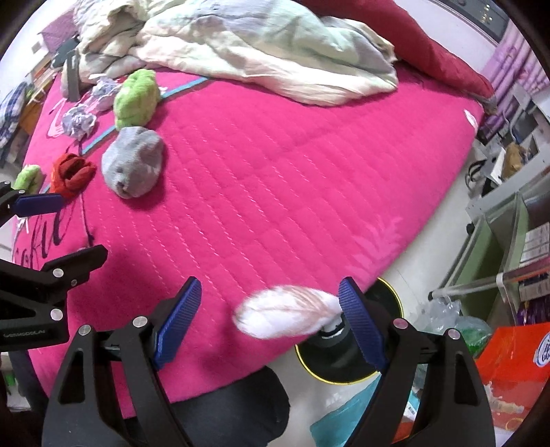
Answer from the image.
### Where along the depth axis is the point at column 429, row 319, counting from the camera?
49.1 centimetres

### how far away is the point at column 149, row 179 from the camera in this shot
15.7 centimetres

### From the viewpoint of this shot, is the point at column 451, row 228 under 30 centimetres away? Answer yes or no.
No

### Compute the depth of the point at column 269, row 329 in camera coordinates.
15.7 centimetres

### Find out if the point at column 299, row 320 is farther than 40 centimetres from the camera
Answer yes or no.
No

